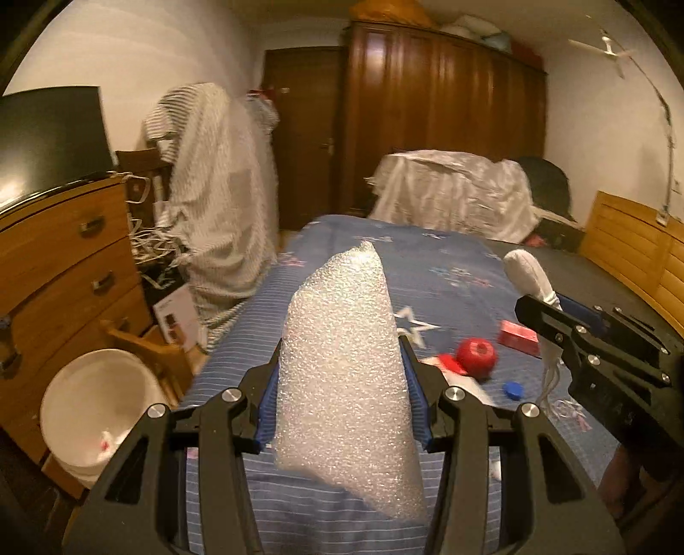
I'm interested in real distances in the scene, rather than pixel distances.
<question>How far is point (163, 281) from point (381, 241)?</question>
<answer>Around 89.0 cm.</answer>
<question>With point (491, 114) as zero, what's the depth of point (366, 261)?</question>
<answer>Around -151.6 cm.</answer>
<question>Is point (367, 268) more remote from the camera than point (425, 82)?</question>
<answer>No.</answer>
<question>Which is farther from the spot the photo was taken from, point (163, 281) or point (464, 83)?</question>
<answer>Point (464, 83).</answer>
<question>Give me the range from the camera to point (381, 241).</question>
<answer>Around 100.4 cm.</answer>
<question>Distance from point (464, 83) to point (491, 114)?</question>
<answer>Around 35.1 cm.</answer>
